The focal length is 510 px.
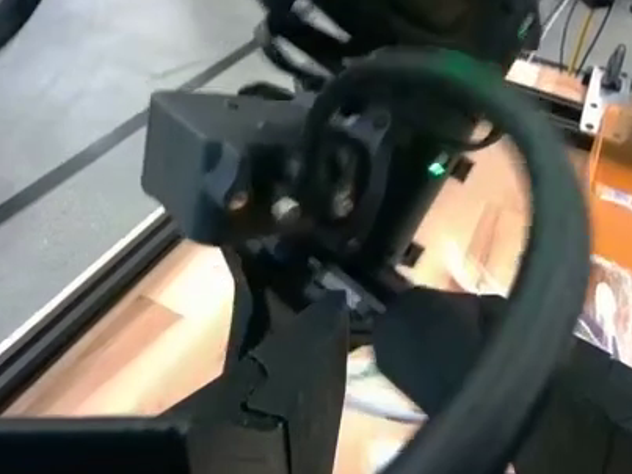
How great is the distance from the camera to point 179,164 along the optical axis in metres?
0.139

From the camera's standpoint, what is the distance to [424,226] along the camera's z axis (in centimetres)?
45.6

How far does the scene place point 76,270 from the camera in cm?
150.7

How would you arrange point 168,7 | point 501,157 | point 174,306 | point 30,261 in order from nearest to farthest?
point 174,306
point 501,157
point 30,261
point 168,7

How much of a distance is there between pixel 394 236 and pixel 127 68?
241.3cm

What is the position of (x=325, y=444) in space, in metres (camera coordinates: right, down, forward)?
(0.002, 0.034, 0.083)

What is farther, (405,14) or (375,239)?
(375,239)

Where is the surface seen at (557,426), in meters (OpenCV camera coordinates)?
(0.035, 0.027, 0.070)

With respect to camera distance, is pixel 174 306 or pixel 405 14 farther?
pixel 174 306

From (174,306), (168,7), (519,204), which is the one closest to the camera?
(174,306)

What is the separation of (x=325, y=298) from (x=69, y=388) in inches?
11.72

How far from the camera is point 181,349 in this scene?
0.364 m

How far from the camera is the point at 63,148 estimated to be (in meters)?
1.901

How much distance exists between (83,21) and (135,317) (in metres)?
2.697

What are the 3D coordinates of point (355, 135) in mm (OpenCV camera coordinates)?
(12, -30, 151)

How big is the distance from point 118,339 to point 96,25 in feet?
8.675

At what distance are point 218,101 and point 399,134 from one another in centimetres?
5.7

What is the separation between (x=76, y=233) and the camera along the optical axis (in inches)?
63.50

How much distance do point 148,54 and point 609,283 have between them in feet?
7.976

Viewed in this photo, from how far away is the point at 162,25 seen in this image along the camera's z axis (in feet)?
8.619

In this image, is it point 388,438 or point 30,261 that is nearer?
point 388,438

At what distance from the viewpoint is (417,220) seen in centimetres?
18.8

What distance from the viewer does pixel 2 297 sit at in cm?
144.0
